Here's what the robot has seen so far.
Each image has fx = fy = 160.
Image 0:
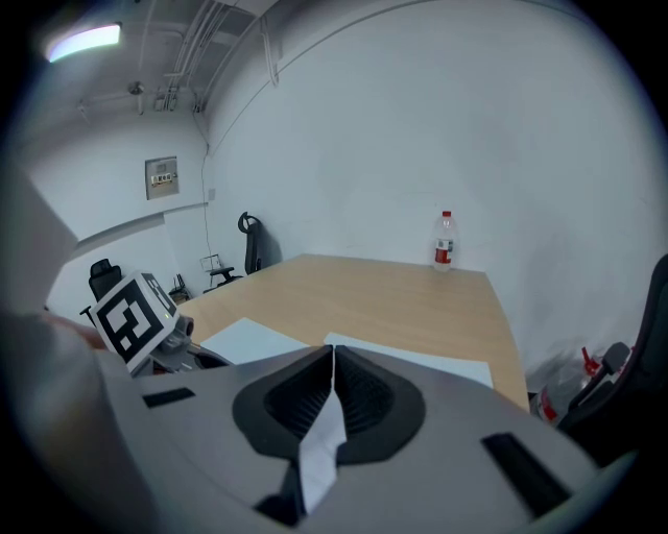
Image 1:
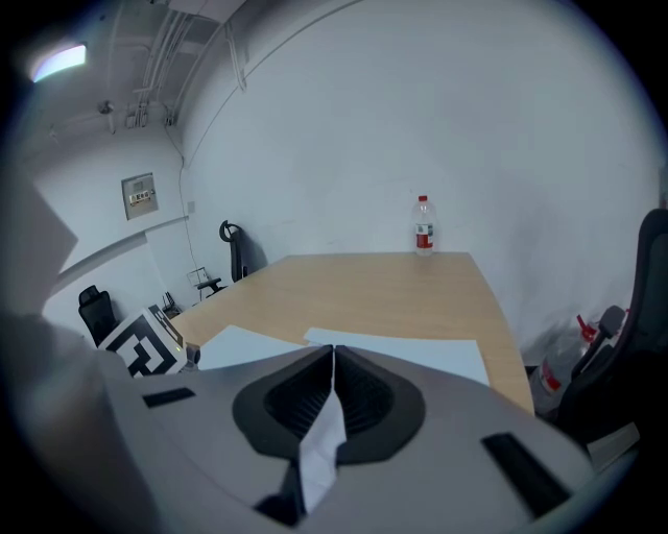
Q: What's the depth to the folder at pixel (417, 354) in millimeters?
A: 161 mm, roughly.
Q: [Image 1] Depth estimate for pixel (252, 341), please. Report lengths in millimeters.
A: 311 mm.
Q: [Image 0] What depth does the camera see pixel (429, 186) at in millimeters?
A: Roughly 521 mm from the viewpoint.
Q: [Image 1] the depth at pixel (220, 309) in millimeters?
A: Close to 480 mm.
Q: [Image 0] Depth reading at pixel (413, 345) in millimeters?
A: 268 mm, roughly.
